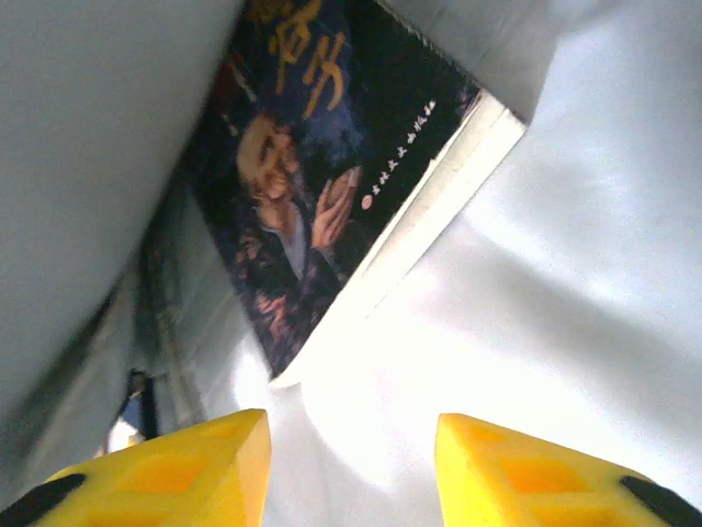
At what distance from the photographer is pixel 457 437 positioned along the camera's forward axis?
0.077m

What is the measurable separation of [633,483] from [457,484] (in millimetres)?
27

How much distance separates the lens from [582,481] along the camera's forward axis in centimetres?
6.3

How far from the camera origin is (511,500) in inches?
2.30

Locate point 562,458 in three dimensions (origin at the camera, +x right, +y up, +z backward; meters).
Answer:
(0.034, -0.031, -0.070)

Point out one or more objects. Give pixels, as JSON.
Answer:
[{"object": "dark blue book", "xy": [307, 187]}]

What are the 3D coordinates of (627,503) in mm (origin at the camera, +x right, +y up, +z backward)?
(37, -32, -57)

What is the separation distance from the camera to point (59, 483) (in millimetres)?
62

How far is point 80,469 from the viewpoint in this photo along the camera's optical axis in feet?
0.216

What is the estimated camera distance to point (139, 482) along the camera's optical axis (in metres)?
0.067

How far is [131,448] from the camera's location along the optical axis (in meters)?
0.073

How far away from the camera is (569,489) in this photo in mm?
66
